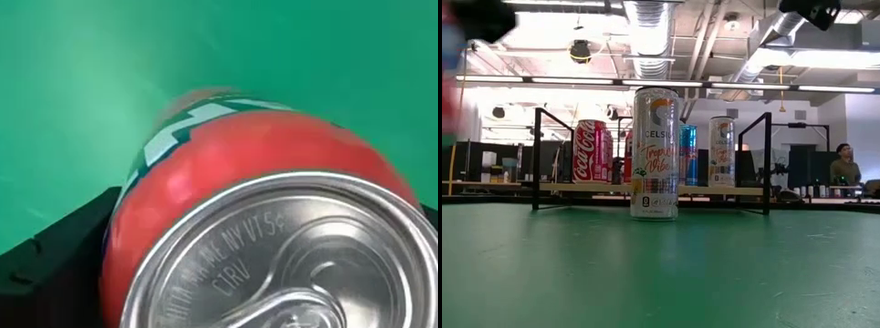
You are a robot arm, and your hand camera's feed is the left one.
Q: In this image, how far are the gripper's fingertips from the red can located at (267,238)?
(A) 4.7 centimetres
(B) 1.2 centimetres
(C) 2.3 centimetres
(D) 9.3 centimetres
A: (A)
